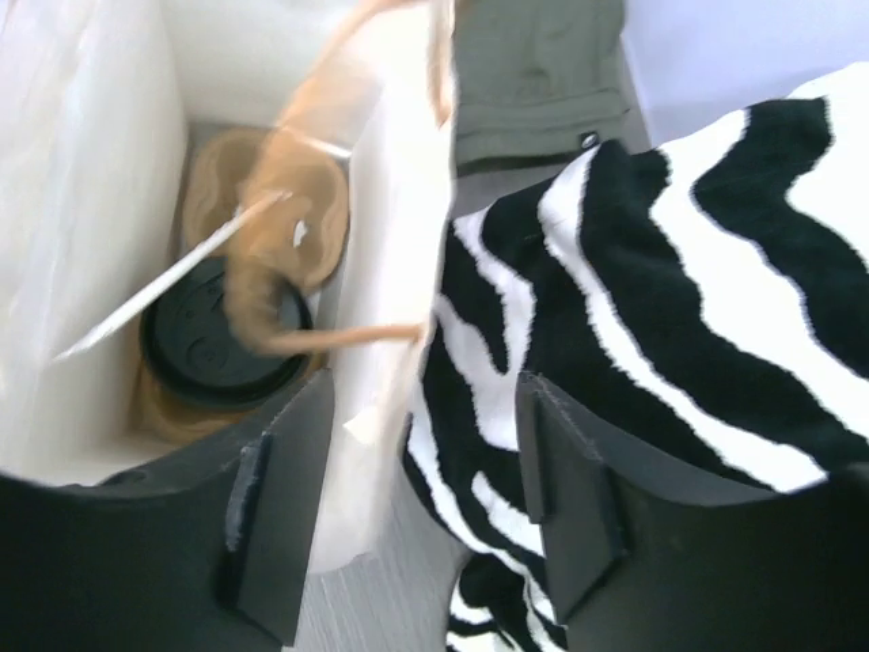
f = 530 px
**Question:** Based on this wrist cam shot, is the zebra pillow at 680,281 left of where the TCP is now?
**Answer:** No

**Question:** What lateral offset separates the green cloth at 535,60 from the gripper's fingertips? Use centimetres.
**Answer:** right: 8.7

**Question:** how far away is the green cloth from the camera in this shot
Use centimetres. Digits only.
**Answer:** 45.9

**Question:** How far is the zebra pillow at 680,281 in front of your fingers, counting only the direction they point? Use centimetres. Digits only.
**Answer:** 12.4

